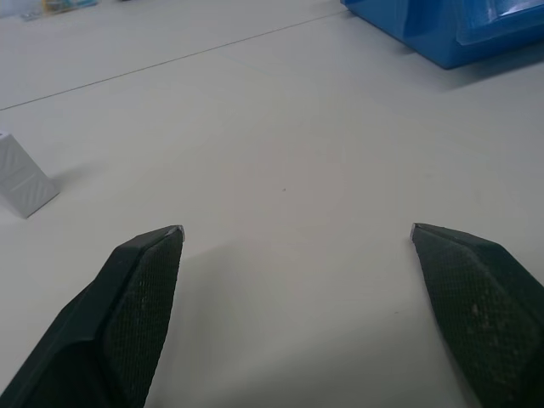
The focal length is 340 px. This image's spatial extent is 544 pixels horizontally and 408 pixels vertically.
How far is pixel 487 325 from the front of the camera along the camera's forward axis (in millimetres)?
66

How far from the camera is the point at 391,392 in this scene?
8.0 cm

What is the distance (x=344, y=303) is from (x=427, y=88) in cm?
13.1

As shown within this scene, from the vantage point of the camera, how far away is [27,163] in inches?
5.89

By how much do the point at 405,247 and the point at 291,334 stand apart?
46 millimetres

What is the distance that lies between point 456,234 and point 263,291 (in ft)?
0.187

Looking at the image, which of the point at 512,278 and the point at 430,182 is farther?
the point at 430,182

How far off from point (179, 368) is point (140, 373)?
0.077 feet

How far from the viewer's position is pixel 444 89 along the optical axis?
0.560 feet

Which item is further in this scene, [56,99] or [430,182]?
[56,99]

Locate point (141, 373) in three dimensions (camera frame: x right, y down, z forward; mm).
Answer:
(-27, 35, 69)

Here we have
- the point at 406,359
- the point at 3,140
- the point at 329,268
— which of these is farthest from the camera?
the point at 3,140

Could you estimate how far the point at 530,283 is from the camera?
0.206 feet

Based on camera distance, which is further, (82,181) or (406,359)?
(82,181)

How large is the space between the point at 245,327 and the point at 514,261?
69mm

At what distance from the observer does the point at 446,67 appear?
182mm

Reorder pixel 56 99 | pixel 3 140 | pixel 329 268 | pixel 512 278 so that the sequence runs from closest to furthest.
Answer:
pixel 512 278 → pixel 329 268 → pixel 3 140 → pixel 56 99

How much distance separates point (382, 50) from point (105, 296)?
21.5 centimetres

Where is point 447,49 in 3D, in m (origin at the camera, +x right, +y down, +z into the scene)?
(0.091, -0.081, 0.172)

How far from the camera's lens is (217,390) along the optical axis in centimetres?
8.6

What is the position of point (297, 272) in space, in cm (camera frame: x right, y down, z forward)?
(0.8, 2.2, 10.8)

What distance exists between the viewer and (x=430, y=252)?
0.092 metres

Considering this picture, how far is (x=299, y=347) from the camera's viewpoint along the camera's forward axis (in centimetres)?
9.1
